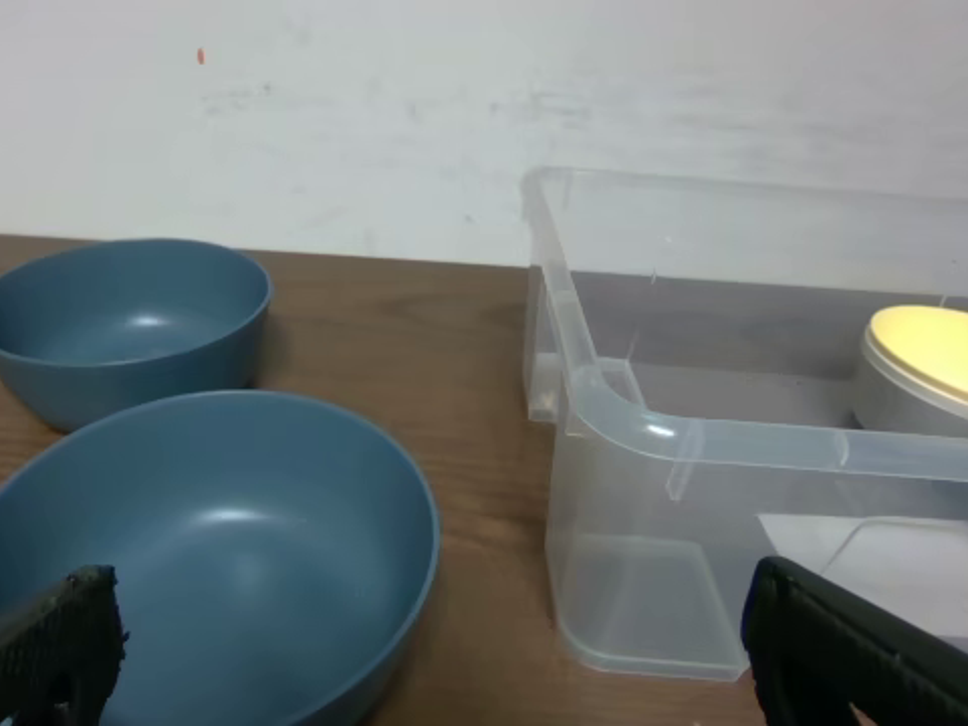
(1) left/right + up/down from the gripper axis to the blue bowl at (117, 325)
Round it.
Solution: Move 8 inches left and 4 inches down.
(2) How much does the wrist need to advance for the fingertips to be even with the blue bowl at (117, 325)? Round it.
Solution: Estimated 14 inches.
